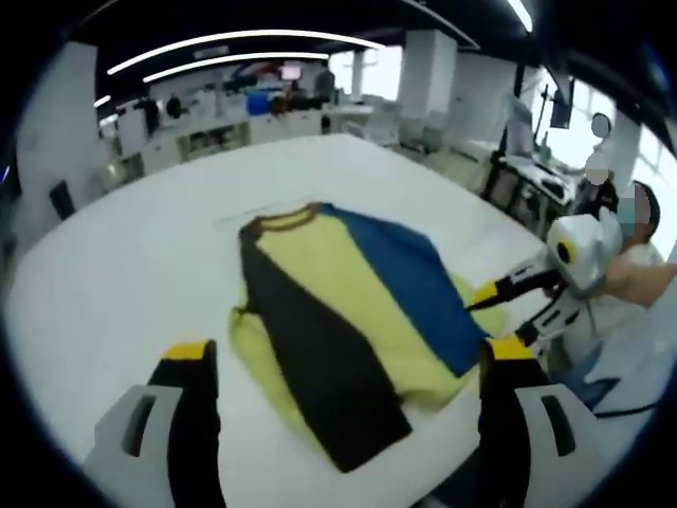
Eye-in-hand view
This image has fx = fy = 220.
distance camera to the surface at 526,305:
12 inches.
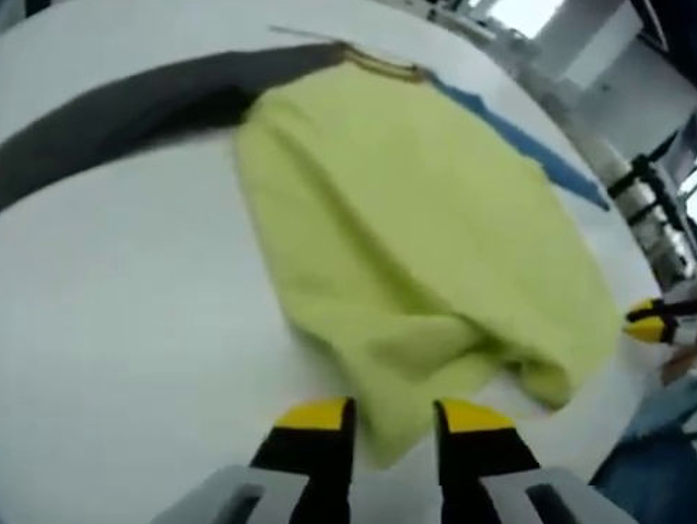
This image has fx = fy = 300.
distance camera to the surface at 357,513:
4 inches.
